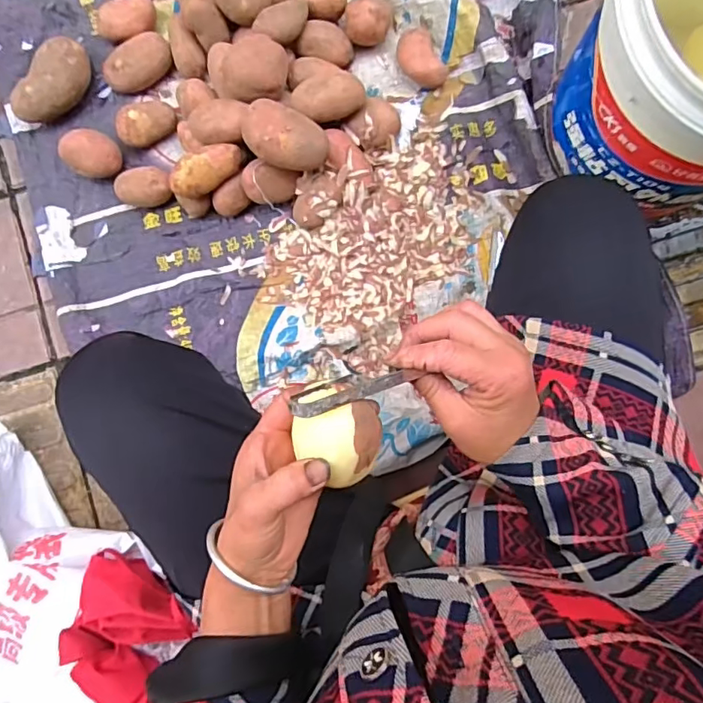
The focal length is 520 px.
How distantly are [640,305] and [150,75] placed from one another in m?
0.787

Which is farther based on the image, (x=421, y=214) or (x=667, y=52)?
(x=421, y=214)

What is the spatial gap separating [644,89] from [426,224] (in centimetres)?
36.5

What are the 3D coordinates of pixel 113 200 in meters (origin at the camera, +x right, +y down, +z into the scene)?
(-0.397, -0.250, 0.866)

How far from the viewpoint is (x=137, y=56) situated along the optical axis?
814 mm

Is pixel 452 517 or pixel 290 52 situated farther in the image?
pixel 290 52

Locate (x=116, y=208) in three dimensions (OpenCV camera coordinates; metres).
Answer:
(-0.389, -0.237, 0.863)

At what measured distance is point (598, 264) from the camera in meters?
0.482

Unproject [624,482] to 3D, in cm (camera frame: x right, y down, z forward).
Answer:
(17.6, 8.5, 33.6)

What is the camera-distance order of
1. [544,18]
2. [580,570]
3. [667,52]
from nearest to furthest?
[580,570] → [667,52] → [544,18]

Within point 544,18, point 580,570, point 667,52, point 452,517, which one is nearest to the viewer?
point 580,570

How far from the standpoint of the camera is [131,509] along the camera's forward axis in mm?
476

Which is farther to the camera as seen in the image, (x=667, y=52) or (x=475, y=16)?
(x=475, y=16)

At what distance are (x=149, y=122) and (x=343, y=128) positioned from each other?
306mm

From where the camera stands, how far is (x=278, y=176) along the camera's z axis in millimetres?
789

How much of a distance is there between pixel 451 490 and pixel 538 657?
0.237m

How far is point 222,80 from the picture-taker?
0.770m

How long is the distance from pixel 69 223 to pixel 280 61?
433mm

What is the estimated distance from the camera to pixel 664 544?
12.23 inches

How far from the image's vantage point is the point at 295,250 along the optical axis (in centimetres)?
84.1

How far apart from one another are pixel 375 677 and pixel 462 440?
0.524 ft

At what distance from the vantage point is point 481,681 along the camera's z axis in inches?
8.59

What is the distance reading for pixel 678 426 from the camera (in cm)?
46.6
